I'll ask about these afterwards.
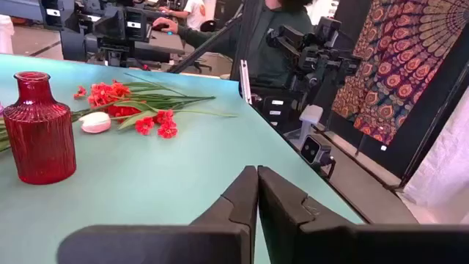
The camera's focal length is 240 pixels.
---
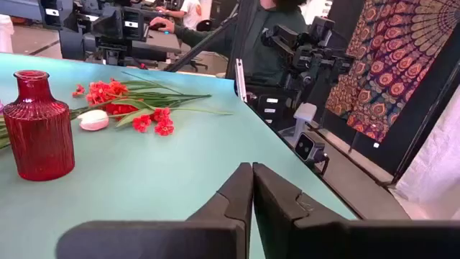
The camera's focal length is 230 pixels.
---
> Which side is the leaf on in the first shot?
Left.
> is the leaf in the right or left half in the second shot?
Left.
